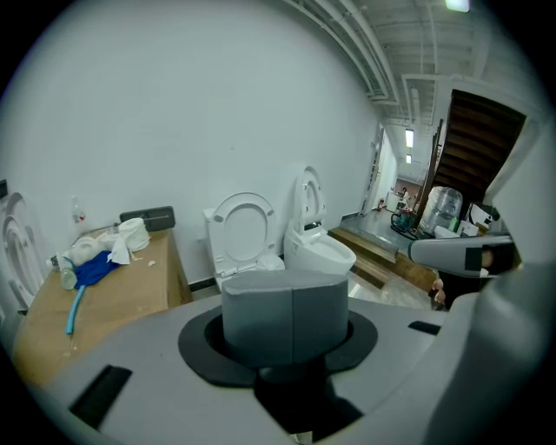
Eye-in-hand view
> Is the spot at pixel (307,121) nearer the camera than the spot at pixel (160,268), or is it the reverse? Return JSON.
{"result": "spot at pixel (160,268)"}
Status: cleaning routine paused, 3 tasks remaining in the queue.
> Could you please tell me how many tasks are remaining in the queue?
3 tasks
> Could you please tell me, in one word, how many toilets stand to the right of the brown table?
Two
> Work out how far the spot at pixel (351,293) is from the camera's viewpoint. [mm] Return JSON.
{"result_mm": 1091}
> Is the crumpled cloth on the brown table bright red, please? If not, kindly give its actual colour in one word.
Blue
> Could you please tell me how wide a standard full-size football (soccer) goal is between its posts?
A standard full-size football goal is 7.32 metres wide between its posts.
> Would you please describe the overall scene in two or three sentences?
This is a wide-angle indoor view of a room with plain pale walls and white toilets with raised lids. On the left is a brown table holding a blue cloth, white crumpled material and a dark box. On the right, a corridor leads away beneath exposed ceiling pipes, near the underside of a staircase.
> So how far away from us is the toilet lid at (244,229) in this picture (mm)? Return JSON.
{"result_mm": 653}
